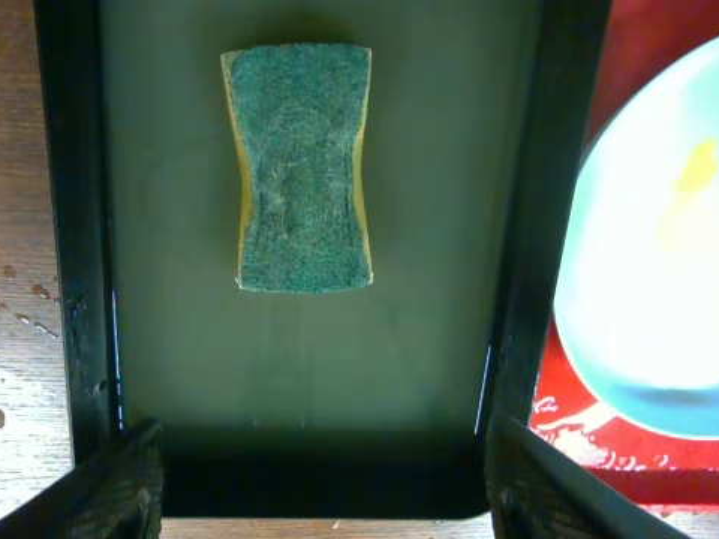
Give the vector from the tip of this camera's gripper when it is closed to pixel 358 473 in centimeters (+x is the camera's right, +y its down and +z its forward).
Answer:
(0.6, 6.6, 14.2)

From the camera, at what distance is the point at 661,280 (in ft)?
0.786

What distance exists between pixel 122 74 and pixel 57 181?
55 millimetres

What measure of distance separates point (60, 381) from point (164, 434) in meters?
0.055

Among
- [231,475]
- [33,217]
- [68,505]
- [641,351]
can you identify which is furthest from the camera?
[641,351]

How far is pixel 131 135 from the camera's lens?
0.635ft

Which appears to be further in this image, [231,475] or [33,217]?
[231,475]

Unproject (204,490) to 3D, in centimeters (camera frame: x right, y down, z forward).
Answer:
(-7.1, 10.1, 21.6)

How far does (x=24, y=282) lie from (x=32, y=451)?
8.8 centimetres

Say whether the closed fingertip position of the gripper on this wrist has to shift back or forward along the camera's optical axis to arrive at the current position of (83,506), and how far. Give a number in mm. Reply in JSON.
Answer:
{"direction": "back", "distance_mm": 33}

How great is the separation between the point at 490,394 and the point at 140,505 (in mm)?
188

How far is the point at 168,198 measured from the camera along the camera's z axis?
0.202 m

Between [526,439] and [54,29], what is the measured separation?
18.3cm

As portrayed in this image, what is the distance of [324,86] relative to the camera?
6.90 inches

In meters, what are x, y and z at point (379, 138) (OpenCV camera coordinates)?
(0.008, -0.055, 0.207)

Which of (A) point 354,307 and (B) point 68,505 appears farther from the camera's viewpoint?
(A) point 354,307

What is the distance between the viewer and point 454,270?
226 mm

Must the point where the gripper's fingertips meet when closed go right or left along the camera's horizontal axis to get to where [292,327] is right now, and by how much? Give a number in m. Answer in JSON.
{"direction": "left", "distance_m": 0.024}

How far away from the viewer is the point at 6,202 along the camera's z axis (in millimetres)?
199

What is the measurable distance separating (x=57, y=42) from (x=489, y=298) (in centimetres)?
20.0

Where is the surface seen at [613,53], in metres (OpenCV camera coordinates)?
(0.107, -0.091, 0.211)

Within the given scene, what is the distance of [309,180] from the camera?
18.3 cm

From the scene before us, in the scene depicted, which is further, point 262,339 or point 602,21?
point 262,339

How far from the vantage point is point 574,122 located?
18.3 centimetres

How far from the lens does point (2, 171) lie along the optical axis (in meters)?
0.196

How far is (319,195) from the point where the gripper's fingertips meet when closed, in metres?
0.110

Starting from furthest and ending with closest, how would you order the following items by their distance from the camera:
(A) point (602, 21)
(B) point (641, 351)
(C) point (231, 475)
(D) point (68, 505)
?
1. (B) point (641, 351)
2. (C) point (231, 475)
3. (A) point (602, 21)
4. (D) point (68, 505)
